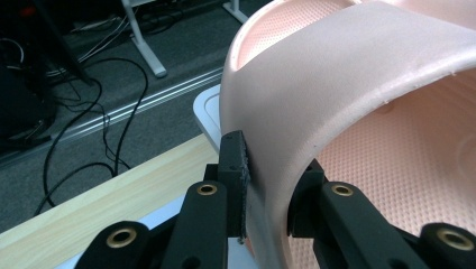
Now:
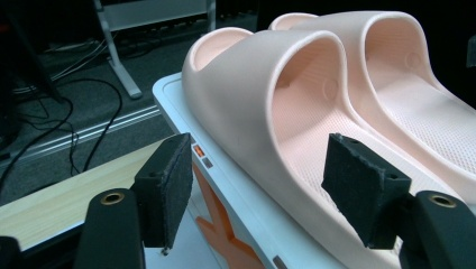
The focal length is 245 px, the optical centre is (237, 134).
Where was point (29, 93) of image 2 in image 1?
[60, 76]
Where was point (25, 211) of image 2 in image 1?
[72, 214]
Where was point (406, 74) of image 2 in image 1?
out of view
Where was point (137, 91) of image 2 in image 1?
[162, 69]
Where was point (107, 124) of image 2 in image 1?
[135, 105]
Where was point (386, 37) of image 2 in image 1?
out of view
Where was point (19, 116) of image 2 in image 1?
[54, 98]
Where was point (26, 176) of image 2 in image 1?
[67, 157]
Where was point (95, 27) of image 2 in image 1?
[117, 3]
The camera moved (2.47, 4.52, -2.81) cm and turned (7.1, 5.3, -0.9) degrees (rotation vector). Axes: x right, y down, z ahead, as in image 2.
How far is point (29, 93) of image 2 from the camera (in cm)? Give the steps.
Same point in image 1: (60, 76)
Lens distortion: small
Corrected for the turn = (60, 76) rotated by (-7.1, -5.3, 0.9) degrees = (28, 101)
Shift in y = 101 - 93 = 8 px, too small to triangulate
Estimated depth ≈ 143.3 cm
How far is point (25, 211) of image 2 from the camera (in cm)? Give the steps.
Same point in image 1: (72, 214)
Lens distortion: small
Corrected for the turn = (72, 214) rotated by (-7.1, -5.3, 0.9) degrees = (25, 254)
Shift in y = 254 - 211 = 43 px
Pixels from centre = 254 - 134 = 120 px
Depth = (focal length × move down - pixels from centre × move ahead) / shift = (245 × 4.52 - 120 × (-2.81)) / 43 = (1107.4 - (-337.2)) / 43 = 1444.6 / 43 = 33.6 cm
